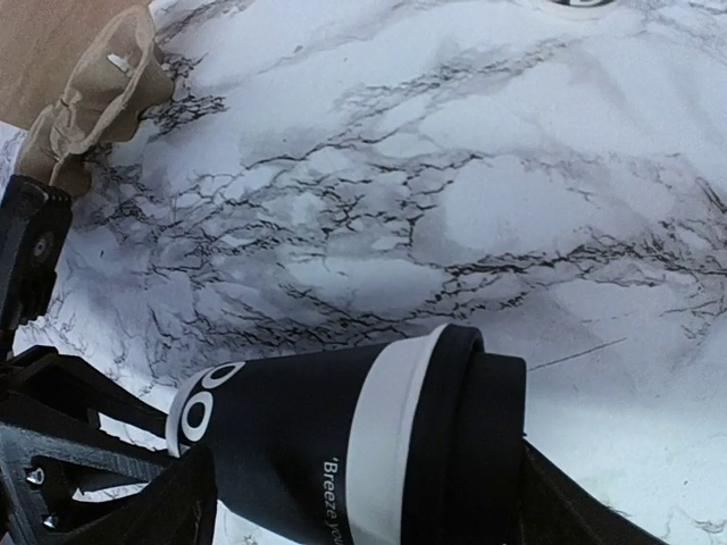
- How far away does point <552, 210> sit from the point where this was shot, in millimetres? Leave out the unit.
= 150
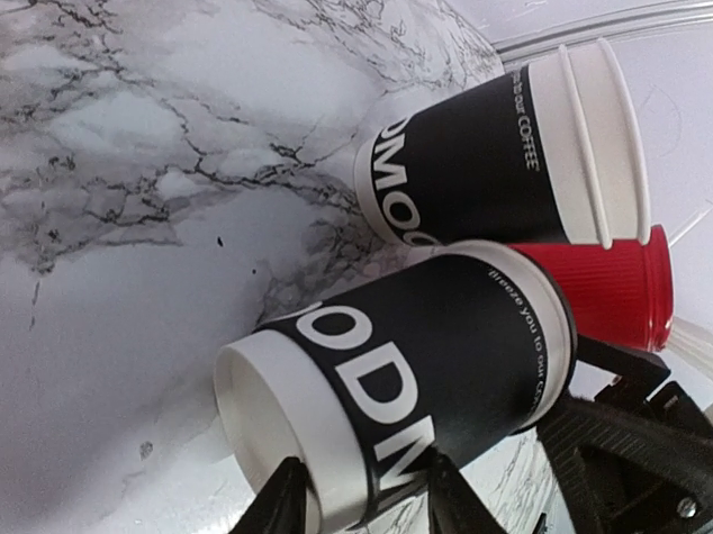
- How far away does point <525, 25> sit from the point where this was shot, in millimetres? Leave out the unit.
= 435
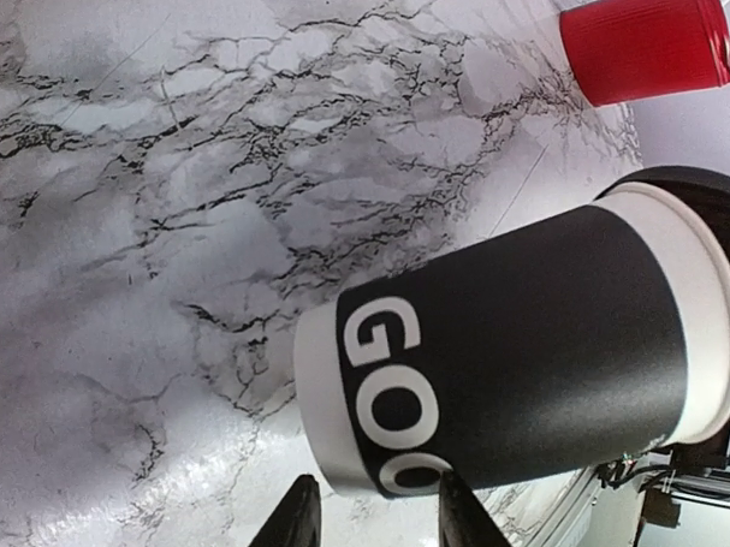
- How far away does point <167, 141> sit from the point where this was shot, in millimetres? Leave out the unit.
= 112
